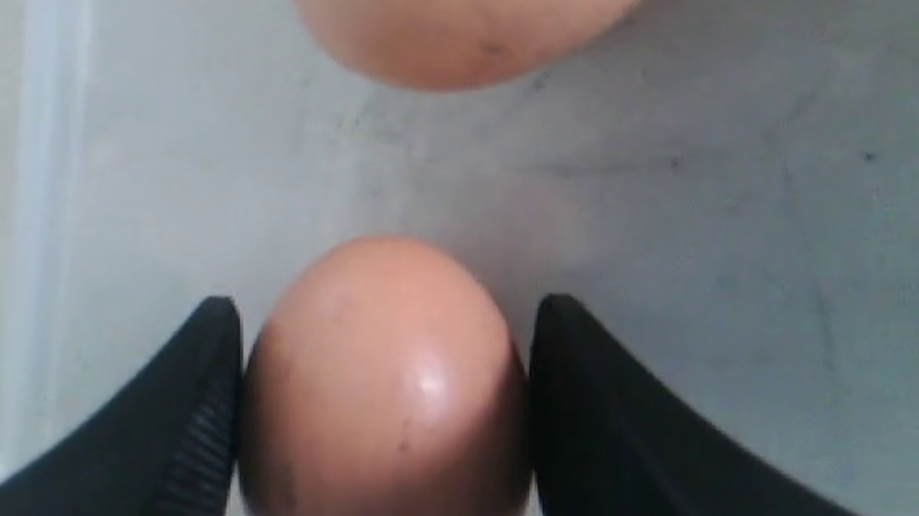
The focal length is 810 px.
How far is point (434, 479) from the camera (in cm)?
9.5
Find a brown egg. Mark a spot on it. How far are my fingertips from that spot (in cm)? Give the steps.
Where the fingertips would meet: pixel (390, 356), depth ≈ 12.0 cm
Brown egg: pixel (383, 460), depth ≈ 9.5 cm
Forward = object depth - fingertip depth = 9.5 - 12.0 = -2.5 cm
Right of the fingertips ≈ -0.1 cm
Down from the fingertips ≈ 0.5 cm
Total distance = sqrt(forward^2 + right^2 + down^2) = sqrt((-2.5)^2 + (-0.1)^2 + 0.5^2) = 2.6 cm
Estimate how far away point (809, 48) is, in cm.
10.4
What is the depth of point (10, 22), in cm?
18.6
